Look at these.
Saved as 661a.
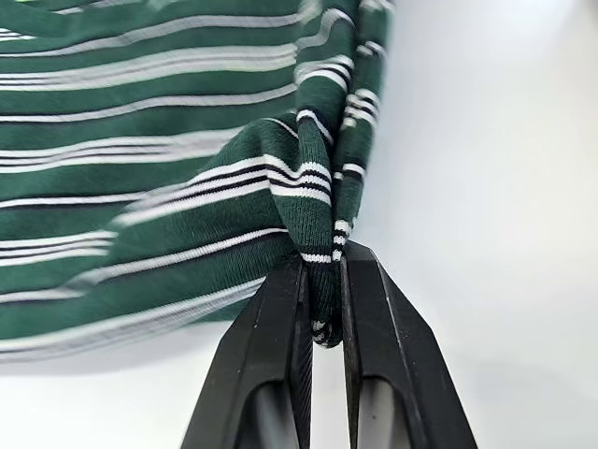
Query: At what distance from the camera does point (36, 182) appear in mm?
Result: 147 millimeters
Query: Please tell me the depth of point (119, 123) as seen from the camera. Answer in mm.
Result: 161 millimeters
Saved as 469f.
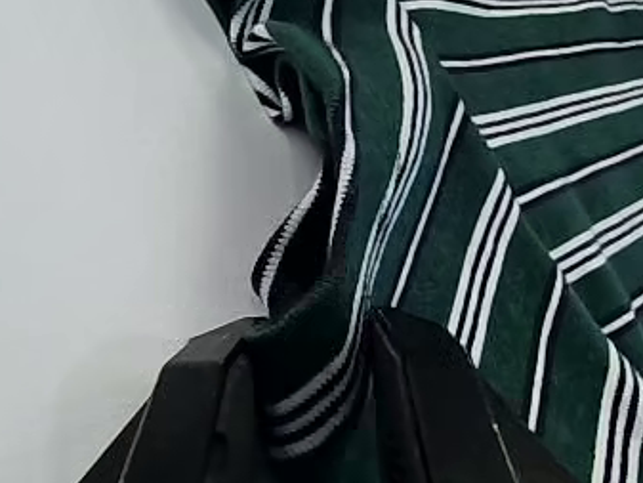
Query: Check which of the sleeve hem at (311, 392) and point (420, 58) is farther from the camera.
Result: point (420, 58)
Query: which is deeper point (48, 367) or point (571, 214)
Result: point (571, 214)
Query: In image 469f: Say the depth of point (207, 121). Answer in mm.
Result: 135 millimeters
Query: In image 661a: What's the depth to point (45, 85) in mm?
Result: 173 millimeters
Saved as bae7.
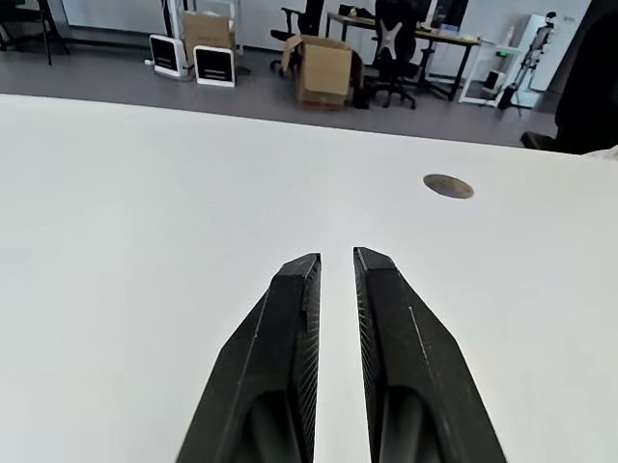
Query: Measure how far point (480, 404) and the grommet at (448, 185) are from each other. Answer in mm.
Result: 341 millimeters
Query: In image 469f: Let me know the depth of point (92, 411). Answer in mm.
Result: 91 millimeters
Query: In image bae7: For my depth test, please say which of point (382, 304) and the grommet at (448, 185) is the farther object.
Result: the grommet at (448, 185)
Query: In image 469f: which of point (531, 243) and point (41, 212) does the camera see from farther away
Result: point (531, 243)
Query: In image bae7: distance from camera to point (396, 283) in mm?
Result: 71 millimeters
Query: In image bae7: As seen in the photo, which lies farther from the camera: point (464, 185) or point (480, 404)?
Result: point (464, 185)
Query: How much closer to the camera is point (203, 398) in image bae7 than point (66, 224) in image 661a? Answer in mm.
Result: 84 millimeters
